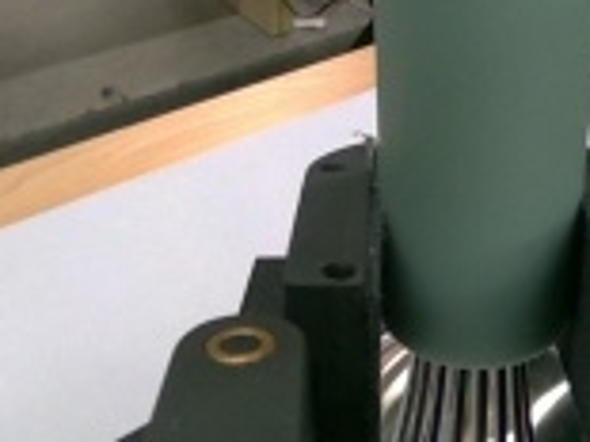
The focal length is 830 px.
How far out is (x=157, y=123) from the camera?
1.958ft

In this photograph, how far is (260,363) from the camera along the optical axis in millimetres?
70

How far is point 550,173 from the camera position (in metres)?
0.082

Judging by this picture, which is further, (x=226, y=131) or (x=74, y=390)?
(x=226, y=131)

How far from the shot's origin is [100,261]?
0.465 m

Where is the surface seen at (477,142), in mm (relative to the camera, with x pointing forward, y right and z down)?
(79, 18, -8)

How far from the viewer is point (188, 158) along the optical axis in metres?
0.563

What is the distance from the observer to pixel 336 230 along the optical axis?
86mm

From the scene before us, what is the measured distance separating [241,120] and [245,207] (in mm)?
116

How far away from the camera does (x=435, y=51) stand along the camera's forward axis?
0.248ft

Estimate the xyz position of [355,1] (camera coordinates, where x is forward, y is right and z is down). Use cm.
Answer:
(203.4, 15.5, -54.8)

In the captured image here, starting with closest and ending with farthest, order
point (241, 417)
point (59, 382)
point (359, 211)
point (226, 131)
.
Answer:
point (241, 417)
point (359, 211)
point (59, 382)
point (226, 131)

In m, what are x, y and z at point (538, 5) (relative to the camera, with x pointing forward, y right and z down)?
(0.071, 0.022, -0.019)

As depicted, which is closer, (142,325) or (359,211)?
(359,211)

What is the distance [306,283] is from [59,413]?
341 millimetres

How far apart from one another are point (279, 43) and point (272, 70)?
0.399 ft

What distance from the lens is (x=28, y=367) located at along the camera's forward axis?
0.409 meters

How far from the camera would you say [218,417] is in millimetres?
64

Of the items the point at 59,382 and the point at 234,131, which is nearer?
the point at 59,382

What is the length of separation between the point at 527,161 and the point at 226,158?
0.460m

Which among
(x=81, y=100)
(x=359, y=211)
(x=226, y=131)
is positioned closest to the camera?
(x=359, y=211)
